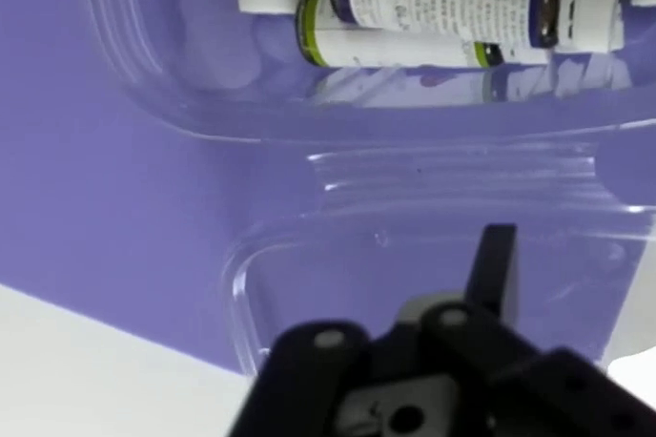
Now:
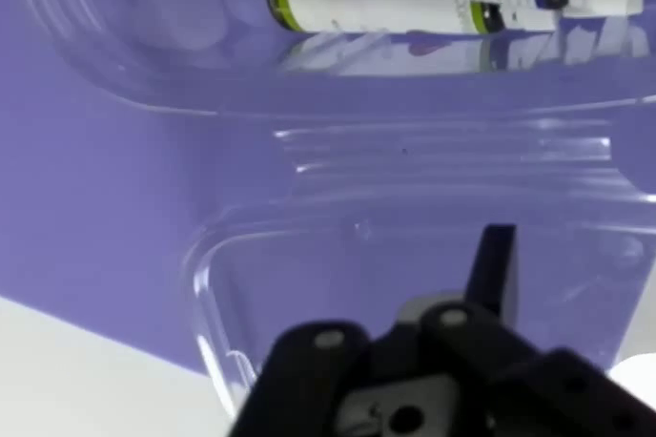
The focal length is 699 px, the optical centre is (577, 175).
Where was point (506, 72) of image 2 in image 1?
[505, 102]
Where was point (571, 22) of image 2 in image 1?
[562, 57]
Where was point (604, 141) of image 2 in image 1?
[590, 160]
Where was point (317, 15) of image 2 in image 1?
[341, 53]
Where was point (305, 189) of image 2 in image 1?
[330, 204]
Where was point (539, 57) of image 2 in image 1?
[533, 89]
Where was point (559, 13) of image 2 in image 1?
[550, 50]
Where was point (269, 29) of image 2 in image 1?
[297, 64]
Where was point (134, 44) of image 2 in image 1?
[179, 79]
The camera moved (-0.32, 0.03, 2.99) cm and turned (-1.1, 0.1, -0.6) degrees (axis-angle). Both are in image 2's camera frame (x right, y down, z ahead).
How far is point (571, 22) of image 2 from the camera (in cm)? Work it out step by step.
In image 1: (562, 57)
Lens distortion: small
Corrected for the turn = (562, 57) rotated by (1.1, -0.1, 0.6) degrees = (562, 43)
Disparity in y = 43 - 22 = 21 px
Pixels from centre = 43 - 175 = -132 px
Depth = (focal length · move down - pixels from centre · move ahead) / disparity = (699 · 0.03 - (-132) · 2.99) / 21 = (20.97 - (-394.68)) / 21 = 415.65 / 21 = 19.8 cm
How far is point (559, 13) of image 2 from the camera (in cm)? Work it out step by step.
In image 1: (550, 50)
Lens distortion: small
Corrected for the turn = (550, 50) rotated by (1.1, -0.1, 0.6) degrees = (550, 36)
Disparity in y = 36 - 13 = 23 px
Pixels from centre = 36 - 175 = -139 px
Depth = (focal length · move down - pixels from centre · move ahead) / disparity = (699 · 0.03 - (-139) · 2.99) / 23 = (20.97 - (-415.61)) / 23 = 436.58 / 23 = 19.0 cm
